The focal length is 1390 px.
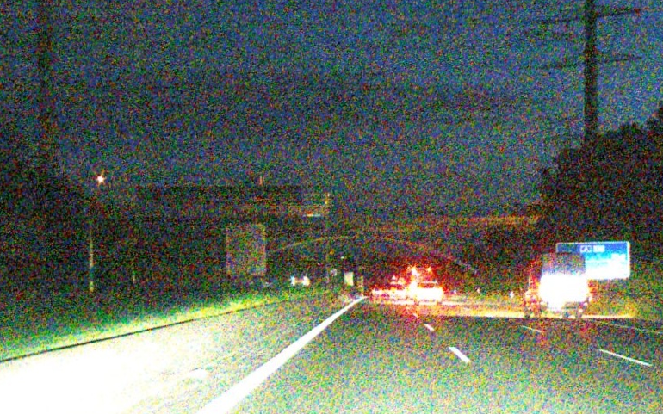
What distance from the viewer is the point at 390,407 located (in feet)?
55.0

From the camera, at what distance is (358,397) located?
59.7 ft

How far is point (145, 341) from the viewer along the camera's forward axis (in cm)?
1879

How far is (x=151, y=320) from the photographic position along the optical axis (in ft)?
65.8

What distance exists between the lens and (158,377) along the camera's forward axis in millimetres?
19223

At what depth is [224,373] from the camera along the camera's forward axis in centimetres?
2303
